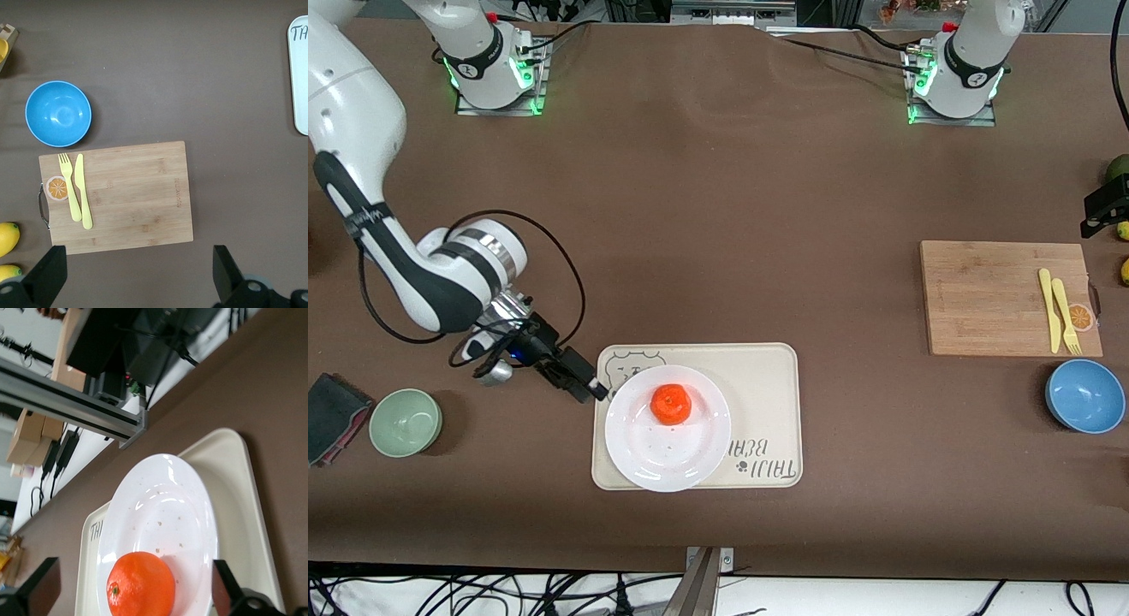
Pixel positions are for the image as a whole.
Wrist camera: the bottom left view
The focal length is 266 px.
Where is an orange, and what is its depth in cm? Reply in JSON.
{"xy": [140, 589], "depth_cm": 25.5}
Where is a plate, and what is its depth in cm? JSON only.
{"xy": [163, 509], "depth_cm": 33.2}
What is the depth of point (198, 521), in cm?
27.7
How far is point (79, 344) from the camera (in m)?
0.479
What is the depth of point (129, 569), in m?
0.267
